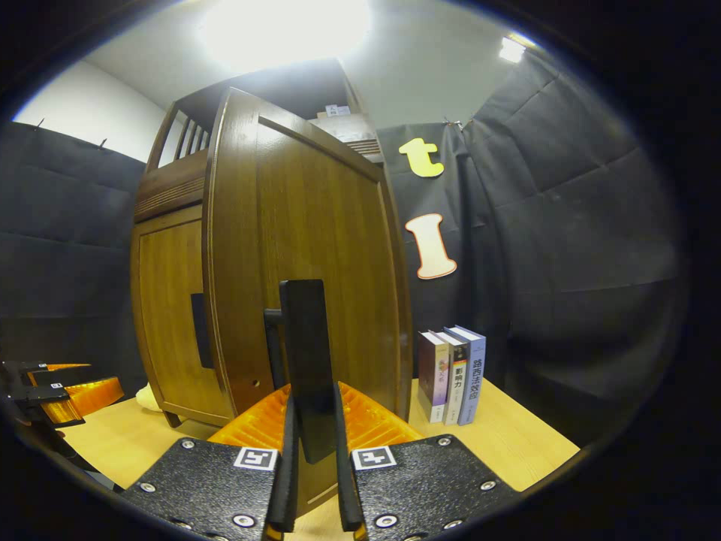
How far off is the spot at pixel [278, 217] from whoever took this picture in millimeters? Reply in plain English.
The distance between the lens and the spot at pixel [278, 217] is 174 mm.
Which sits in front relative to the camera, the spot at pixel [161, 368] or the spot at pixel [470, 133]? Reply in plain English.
In this photo, of the spot at pixel [161, 368] and the spot at pixel [470, 133], the one closer to the camera is the spot at pixel [161, 368].
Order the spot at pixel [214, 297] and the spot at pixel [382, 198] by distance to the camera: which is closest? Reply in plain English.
Looking at the spot at pixel [214, 297] and the spot at pixel [382, 198], the camera sits closer to the spot at pixel [214, 297].
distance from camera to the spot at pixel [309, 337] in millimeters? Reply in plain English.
The camera is separated from the spot at pixel [309, 337] by 124 mm.
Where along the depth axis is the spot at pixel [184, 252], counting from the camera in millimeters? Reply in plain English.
Relative to the camera, the spot at pixel [184, 252] sits at a depth of 308 mm.
